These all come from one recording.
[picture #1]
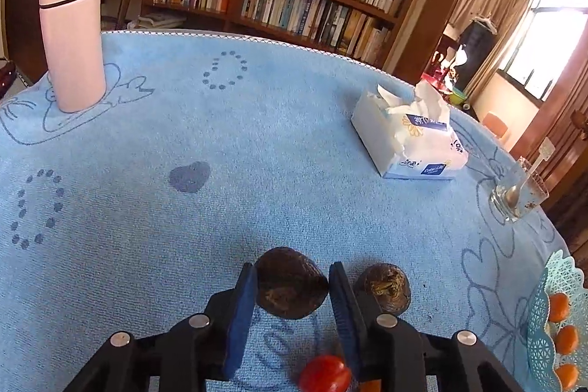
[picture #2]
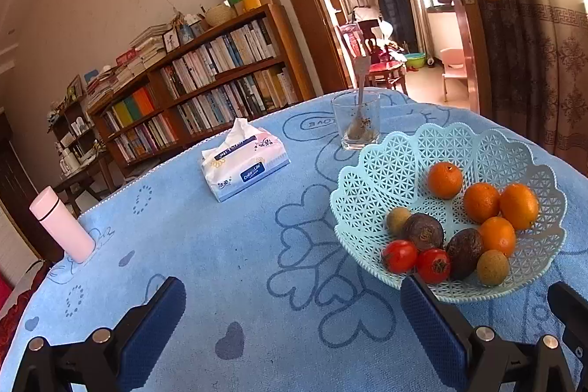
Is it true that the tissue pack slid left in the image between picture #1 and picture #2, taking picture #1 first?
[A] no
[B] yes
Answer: [B]
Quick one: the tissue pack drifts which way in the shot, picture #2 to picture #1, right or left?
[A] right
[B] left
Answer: [A]
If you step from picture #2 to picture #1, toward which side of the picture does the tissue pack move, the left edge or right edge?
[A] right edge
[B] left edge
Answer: [A]
